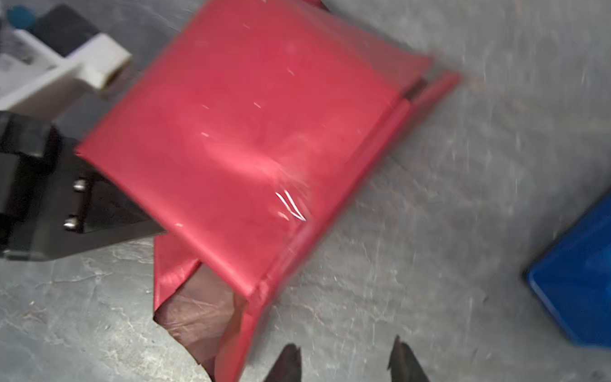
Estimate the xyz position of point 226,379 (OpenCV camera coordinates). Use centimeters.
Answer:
(-4.5, 10.5, 19.2)

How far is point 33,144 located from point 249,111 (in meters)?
0.107

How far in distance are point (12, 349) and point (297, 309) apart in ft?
0.654

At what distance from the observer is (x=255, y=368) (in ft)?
0.739

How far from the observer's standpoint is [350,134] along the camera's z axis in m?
0.163

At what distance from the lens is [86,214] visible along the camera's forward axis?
0.207 metres

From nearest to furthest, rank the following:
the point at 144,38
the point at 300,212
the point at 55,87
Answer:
the point at 300,212
the point at 55,87
the point at 144,38

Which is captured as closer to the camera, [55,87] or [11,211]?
[11,211]

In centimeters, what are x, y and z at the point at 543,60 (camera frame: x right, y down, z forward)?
(21.3, -10.9, 24.6)

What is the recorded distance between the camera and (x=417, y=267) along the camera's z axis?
0.226 meters

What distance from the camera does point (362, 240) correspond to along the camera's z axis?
0.234m

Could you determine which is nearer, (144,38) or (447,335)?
(447,335)

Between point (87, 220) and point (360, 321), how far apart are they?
187 mm

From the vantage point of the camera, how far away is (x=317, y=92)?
0.557ft

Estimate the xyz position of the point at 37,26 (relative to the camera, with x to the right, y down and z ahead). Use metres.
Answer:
(-0.160, -0.093, 0.208)

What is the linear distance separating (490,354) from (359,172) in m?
0.168

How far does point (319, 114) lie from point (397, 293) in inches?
5.48

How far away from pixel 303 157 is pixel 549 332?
0.221m

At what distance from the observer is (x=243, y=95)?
0.175 m

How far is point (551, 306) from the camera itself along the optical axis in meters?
0.200

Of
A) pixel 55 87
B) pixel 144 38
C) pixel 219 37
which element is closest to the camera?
pixel 219 37

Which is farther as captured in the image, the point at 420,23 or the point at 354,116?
the point at 420,23

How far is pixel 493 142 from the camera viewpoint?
0.237 m
